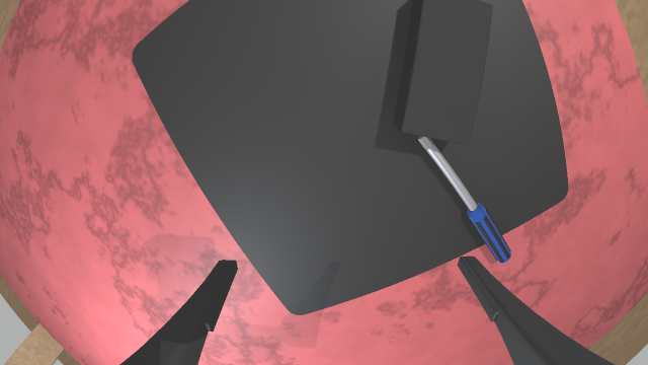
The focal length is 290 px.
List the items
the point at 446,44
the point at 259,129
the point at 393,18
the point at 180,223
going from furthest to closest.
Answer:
the point at 180,223 → the point at 259,129 → the point at 393,18 → the point at 446,44

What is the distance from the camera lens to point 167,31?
0.588 ft

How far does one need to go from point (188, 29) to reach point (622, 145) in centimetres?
42.8

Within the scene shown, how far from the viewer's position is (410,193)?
0.216 m

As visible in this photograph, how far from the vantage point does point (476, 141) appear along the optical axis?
0.648 ft

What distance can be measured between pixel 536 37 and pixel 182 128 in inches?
11.61

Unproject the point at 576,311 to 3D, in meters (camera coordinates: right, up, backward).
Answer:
(0.363, -0.185, -0.265)

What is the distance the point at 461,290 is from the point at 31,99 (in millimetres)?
528

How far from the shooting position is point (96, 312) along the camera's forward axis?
0.315 meters

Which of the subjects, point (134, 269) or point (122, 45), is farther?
point (134, 269)

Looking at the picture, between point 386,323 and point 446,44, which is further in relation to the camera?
point 386,323

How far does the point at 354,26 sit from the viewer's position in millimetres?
175

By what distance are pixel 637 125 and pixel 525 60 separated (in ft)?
0.626

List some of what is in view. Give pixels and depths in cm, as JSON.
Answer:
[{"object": "screwdriver", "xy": [475, 209], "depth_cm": 20.5}]

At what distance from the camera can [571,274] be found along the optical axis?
24.1 cm

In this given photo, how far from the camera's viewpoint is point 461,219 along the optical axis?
221 mm

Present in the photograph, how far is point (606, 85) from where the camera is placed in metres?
0.166

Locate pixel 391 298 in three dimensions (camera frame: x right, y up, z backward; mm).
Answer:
(65, -112, -255)
